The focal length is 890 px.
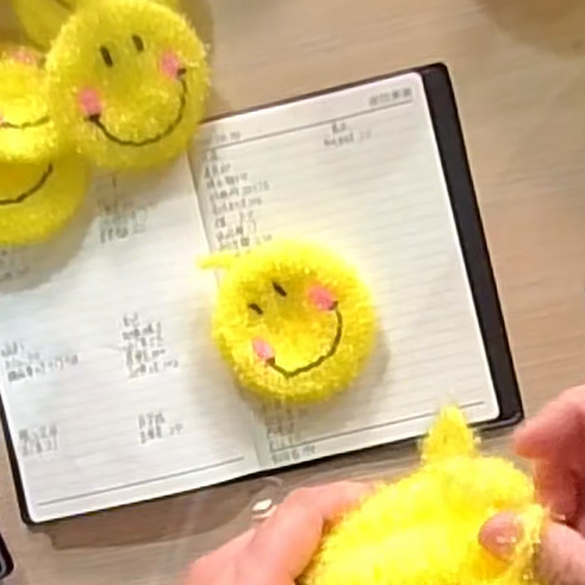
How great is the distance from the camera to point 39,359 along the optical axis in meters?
0.625

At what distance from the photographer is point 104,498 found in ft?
2.038

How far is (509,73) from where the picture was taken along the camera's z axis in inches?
24.69

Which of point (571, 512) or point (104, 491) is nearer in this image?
point (571, 512)

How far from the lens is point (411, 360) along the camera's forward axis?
2.042 feet

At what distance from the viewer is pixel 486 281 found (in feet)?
2.049

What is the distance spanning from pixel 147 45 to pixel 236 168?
0.101 meters

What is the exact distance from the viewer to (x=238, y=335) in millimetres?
596

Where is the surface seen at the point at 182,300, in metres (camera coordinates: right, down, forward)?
(-0.077, 0.006, 0.621)

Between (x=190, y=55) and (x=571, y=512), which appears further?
(x=190, y=55)

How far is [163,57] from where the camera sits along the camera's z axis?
1.963ft

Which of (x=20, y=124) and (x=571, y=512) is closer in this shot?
(x=571, y=512)

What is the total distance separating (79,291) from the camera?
0.627 meters

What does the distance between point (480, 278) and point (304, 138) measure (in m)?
0.158

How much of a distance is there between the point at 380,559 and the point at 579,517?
0.070m

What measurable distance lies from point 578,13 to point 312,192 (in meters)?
0.222

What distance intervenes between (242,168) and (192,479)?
0.730ft

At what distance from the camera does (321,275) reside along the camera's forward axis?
0.599 metres

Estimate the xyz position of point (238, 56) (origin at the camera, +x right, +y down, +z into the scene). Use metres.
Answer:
(-0.039, -0.169, 0.645)

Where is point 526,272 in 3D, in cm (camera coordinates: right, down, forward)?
(16.3, -1.4, 62.5)

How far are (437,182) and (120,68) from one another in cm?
22.9
